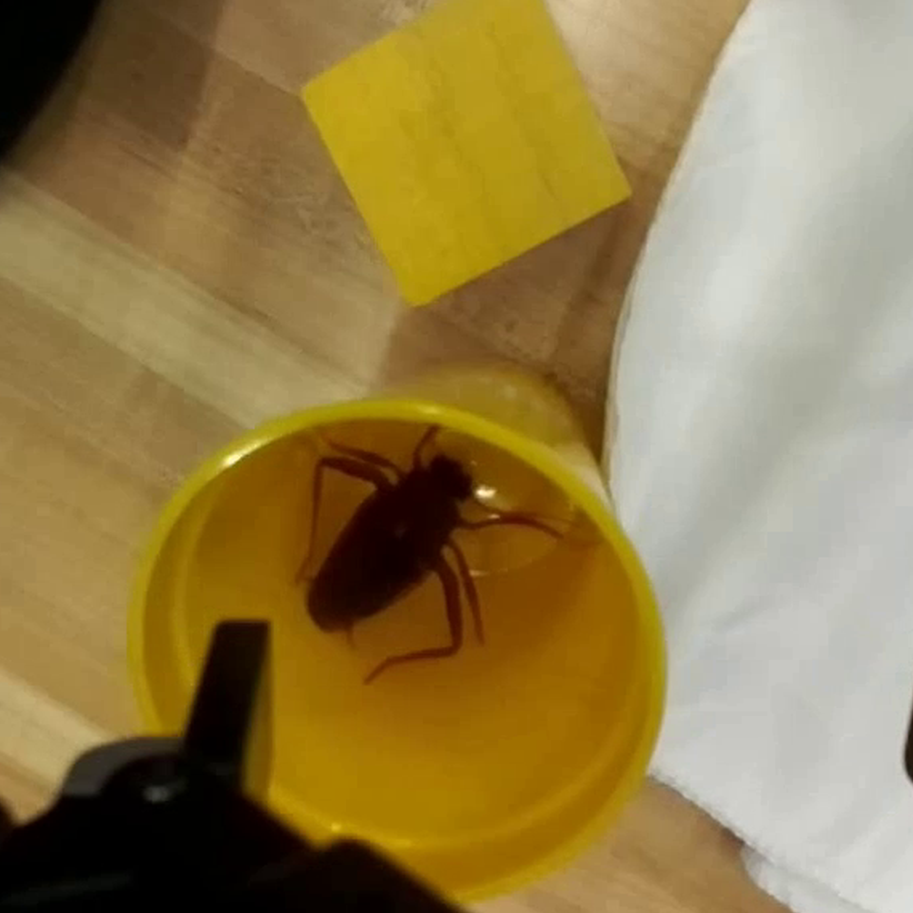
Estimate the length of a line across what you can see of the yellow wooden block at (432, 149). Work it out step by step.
Physical size ≈ 5.0 cm
Edge pixels: (352, 192), (579, 74)
Apparent size = √((579 - 352)² + (192 - 74)²) = 256 px
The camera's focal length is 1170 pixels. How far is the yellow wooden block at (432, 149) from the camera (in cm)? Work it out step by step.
Depth = focal length · physical size / apparent size = 1170 · 5.0 / 256 = 22.9 cm
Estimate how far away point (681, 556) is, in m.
0.294
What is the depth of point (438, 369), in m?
0.293
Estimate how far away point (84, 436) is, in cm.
32.3
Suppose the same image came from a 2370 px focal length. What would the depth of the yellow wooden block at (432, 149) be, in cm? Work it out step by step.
Depth = focal length · physical size / apparent size = 2370 · 5.0 / 256 = 46.3 cm
